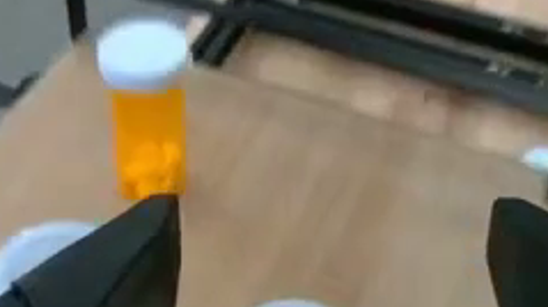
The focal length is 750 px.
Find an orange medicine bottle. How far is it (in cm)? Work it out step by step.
Location: (143, 51)
Edges: (113, 113), (185, 101)
Apparent size = √((185 − 113)² + (113 − 101)²) = 73 px
True size ≈ 2.3 cm
Depth = focal length × true size / apparent size = 750 × 2.3 / 73 = 23.6 cm
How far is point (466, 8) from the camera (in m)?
0.565
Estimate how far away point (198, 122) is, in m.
0.280
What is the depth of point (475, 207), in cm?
26.0
